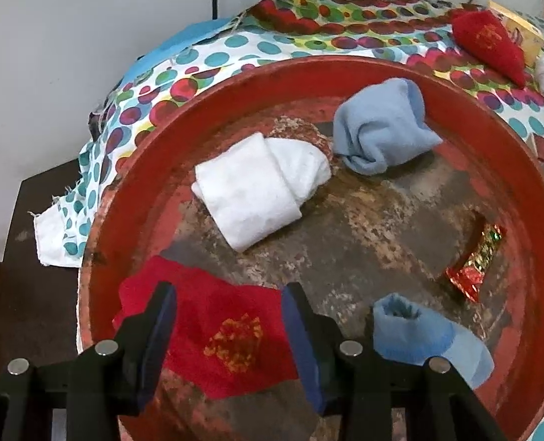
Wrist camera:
Prompt: depth of pixel (41, 246)
Roughly is fine. Don't use digits.
Response: thirty-nine centimetres

Prompt: depth of pixel (163, 196)
Roughly is fine. Don't use digits.
Response: twenty-two centimetres

Prompt: depth of pixel (168, 359)
Roughly is fine. Don't use digits.
Response: thirteen centimetres

Prompt: depth of pixel (477, 142)
Roughly is fine. Don't use digits.
Response: twenty centimetres

Prompt: depth of pixel (484, 210)
Roughly is fine. Don't use digits.
Response: nineteen centimetres

Prompt: depth of pixel (2, 242)
Roughly is fine. Don't use digits.
Response: sixty-nine centimetres

